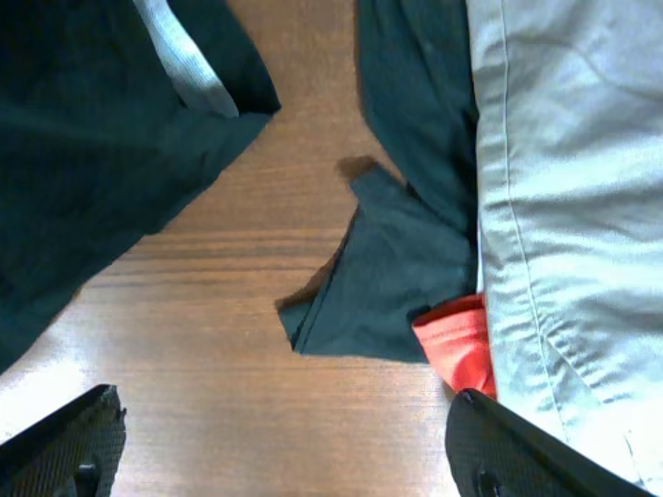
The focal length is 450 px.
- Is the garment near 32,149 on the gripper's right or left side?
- Left, as far as I can tell.
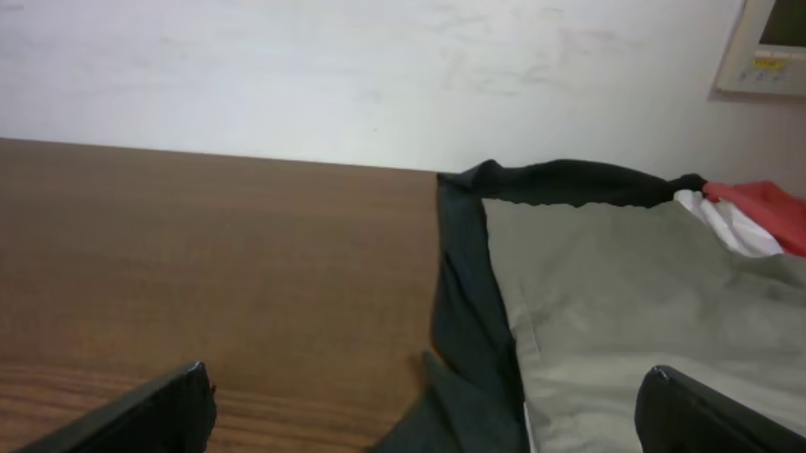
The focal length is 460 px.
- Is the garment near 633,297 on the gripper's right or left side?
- Right, as far as I can tell.
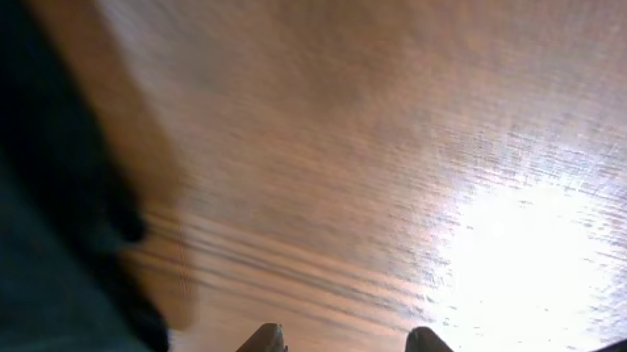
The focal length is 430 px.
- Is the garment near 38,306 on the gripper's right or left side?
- Left, as far as I can tell.
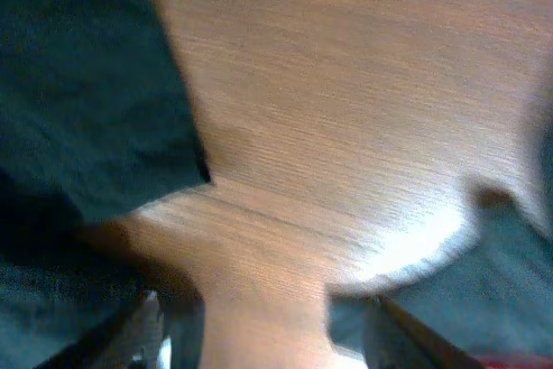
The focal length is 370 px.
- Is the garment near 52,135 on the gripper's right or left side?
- Left, as far as I can tell.
